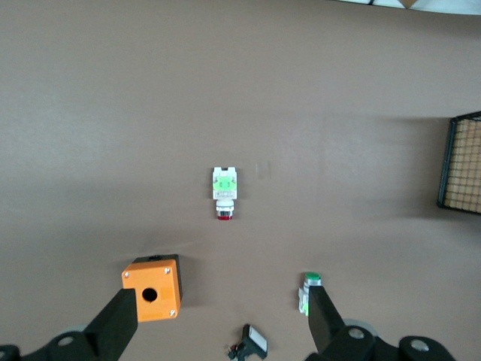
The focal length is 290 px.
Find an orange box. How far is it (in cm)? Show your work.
Pixel: (154, 274)
Edges: (149, 256), (155, 320)
Apparent span = √((155 - 149)² + (320 - 256)²) = 64 px
True span ≈ 9.3 cm
Distance = focal length · true span / apparent span = 290 · 9.3 / 64 = 42.1 cm
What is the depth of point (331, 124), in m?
0.479
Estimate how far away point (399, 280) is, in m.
0.507
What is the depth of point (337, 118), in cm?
47.9
